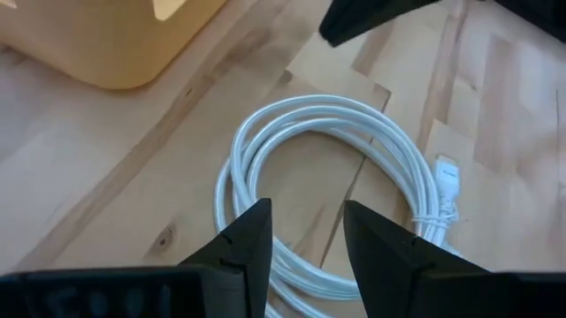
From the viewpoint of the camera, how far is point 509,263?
0.646ft

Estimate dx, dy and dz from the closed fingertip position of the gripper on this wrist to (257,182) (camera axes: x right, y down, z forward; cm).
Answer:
(-2.7, -0.6, 6.6)

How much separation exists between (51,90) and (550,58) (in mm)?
500

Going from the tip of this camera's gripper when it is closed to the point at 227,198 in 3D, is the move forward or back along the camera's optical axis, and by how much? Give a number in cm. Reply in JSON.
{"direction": "forward", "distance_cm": 5.6}

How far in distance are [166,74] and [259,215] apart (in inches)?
5.74

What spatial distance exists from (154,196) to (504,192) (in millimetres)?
257

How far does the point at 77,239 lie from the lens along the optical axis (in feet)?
0.449

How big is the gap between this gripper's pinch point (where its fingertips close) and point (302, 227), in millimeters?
64

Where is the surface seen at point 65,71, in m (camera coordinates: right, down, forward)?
(-0.133, -0.055, 0.171)

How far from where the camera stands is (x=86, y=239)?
0.452 feet

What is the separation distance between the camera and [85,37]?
14.1 cm

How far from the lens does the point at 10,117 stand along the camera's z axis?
0.154 meters

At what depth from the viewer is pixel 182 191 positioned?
0.528 feet

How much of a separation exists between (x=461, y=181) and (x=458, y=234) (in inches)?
1.77

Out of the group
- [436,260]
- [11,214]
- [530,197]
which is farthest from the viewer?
[530,197]

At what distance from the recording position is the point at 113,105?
17.3 cm

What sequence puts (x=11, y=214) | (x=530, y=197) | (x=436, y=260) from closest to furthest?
(x=436, y=260) < (x=11, y=214) < (x=530, y=197)

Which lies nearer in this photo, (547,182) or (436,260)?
(436,260)

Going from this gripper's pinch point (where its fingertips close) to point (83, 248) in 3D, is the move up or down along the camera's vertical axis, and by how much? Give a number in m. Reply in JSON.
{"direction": "down", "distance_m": 0.023}

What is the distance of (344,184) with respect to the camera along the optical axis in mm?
191

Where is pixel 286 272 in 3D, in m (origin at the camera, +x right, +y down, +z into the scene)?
(0.000, 0.057, 0.148)

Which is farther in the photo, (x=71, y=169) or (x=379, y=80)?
(x=379, y=80)

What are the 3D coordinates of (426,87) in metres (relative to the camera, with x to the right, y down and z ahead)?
(0.129, -0.069, 0.260)

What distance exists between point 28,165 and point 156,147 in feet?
0.201

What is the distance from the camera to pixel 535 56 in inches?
13.31

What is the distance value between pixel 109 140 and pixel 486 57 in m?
0.369

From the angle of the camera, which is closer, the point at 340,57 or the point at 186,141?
the point at 186,141
